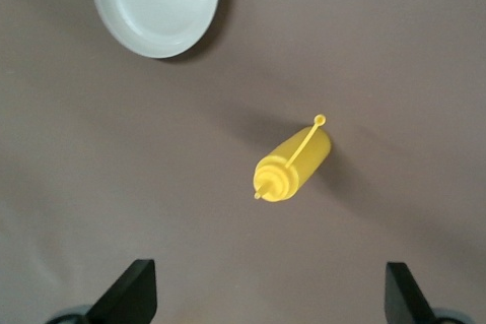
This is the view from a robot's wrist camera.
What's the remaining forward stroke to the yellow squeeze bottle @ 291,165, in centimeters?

22.2 cm

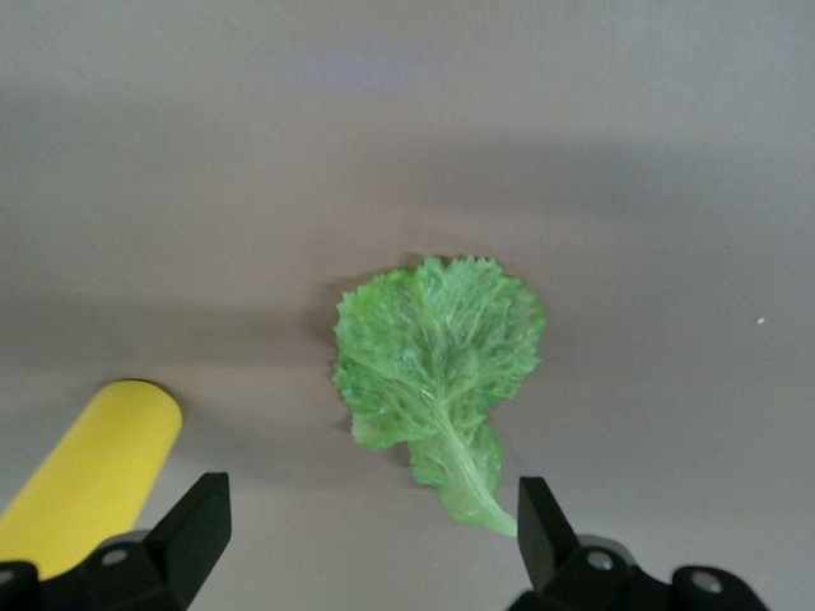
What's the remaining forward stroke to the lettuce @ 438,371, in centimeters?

9.6 cm

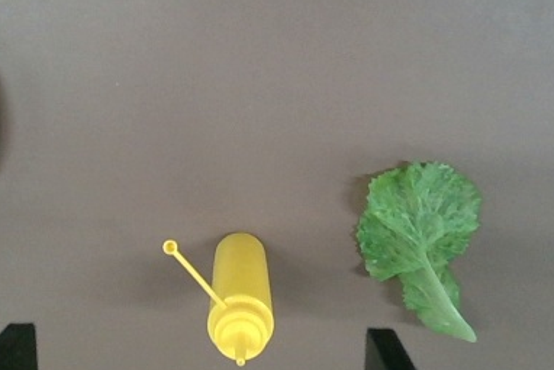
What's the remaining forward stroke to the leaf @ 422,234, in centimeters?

34.1 cm

